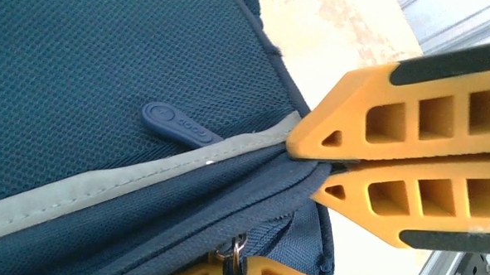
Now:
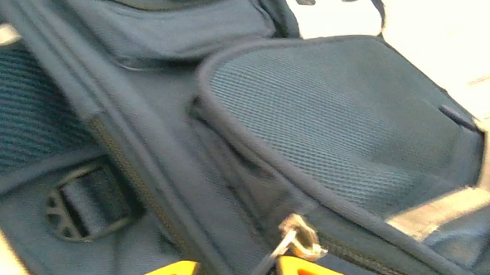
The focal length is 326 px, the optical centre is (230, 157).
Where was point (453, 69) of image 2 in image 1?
[406, 41]
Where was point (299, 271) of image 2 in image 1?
on the gripper
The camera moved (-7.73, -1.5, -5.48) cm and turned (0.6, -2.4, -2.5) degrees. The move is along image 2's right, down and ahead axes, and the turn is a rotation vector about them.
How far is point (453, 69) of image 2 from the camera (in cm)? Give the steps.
In image 1: (406, 41)
Lens distortion: small
Without the rotation = (406, 41) rotated by (-0.6, 2.4, 2.5) degrees = (428, 50)
Shift in x = 428 − 453 = -25 px
Pixels from centre = 428 − 230 = 198 px
Depth = (focal length × move right − pixels from centre × move ahead) ÷ shift = (326 × (-7.73) − 198 × (-5.48)) ÷ (-25) = (-2519.98 − (-1085.04)) ÷ (-25) = -1434.94 ÷ (-25) = 57.4 cm
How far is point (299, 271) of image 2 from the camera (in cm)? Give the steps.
In image 1: it moves with the camera, so can't triangulate
Depth by eye ≈ 8.1 cm
